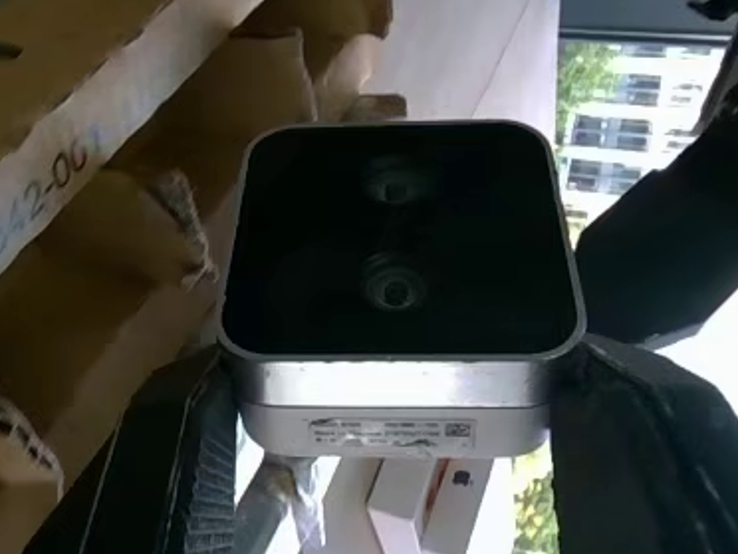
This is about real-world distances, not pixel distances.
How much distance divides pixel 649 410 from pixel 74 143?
0.09 metres

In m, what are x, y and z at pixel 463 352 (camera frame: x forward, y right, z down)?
(0.091, 0.011, 0.009)

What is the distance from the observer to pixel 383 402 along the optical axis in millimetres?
95

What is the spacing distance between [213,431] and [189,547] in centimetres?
1.9

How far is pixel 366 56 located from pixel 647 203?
0.08m

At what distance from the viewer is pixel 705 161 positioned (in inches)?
7.01

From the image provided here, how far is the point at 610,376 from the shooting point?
8.3cm

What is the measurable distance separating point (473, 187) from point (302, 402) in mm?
37

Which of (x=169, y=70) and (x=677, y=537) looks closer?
(x=677, y=537)

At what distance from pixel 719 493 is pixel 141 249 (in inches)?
3.64

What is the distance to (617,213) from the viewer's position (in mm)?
175

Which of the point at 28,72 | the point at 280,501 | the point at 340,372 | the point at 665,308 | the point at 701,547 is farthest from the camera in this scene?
the point at 280,501

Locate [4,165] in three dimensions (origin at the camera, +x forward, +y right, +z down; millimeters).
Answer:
(101, -48, -15)

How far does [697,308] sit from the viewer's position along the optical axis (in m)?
0.16

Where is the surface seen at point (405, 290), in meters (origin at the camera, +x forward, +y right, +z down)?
(0.097, 0.004, 0.002)

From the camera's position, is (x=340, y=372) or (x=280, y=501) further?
(x=280, y=501)

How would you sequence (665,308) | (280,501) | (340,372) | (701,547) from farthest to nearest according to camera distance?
(280,501), (665,308), (340,372), (701,547)

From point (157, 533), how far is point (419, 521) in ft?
1.14

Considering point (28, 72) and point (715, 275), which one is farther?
point (715, 275)

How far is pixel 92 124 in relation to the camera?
115mm

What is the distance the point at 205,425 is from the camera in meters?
0.08

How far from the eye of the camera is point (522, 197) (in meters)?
0.11

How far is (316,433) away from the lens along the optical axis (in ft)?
0.33
